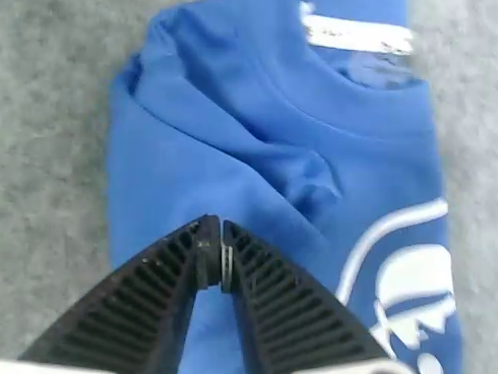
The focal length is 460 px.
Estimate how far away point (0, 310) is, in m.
0.182
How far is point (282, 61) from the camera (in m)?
0.162
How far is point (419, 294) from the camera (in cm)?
20.1
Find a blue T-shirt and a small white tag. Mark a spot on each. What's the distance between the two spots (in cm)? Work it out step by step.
Blue T-shirt: at (262, 115), depth ≈ 16.6 cm
Small white tag: at (325, 33), depth ≈ 16.7 cm
Offset in the image plane ≈ 3.8 cm
Depth offset = 16.7 − 16.6 = 0.1 cm
Distance = √(offset in the image plane² + depth offset²) = √(3.8² + 0.1²) = 3.8 cm
